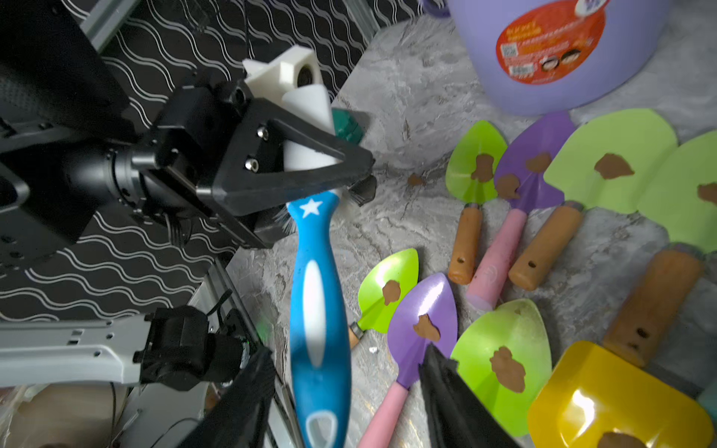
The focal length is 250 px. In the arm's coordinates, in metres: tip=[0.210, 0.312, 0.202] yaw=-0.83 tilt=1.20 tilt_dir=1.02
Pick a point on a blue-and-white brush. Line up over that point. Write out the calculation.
Blue-and-white brush: at (316, 295)
Where the gripper would land: (360, 364)
Gap right in the picture: about -0.009 m
Gap up in the picture: about 0.022 m
Picture right, in the arm's axes = (cos(yaw), sin(yaw)) = (cos(-0.83), sin(-0.83)) = (0.675, -0.738)
Picture up, in the arm's axes = (-sin(yaw), cos(yaw)) = (0.738, 0.675)
Move = gap right * picture right + gap up * picture up = -0.009 * (0.675, -0.738) + 0.022 * (0.738, 0.675) = (0.010, 0.021) m
Goal = tip + move = (0.210, 0.312) + (0.010, 0.021) = (0.220, 0.333) m
Distance to move = sqrt(0.010^2 + 0.021^2) = 0.023 m
Lined up to begin with (within 0.02 m)? 0.023 >= 0.02, so no
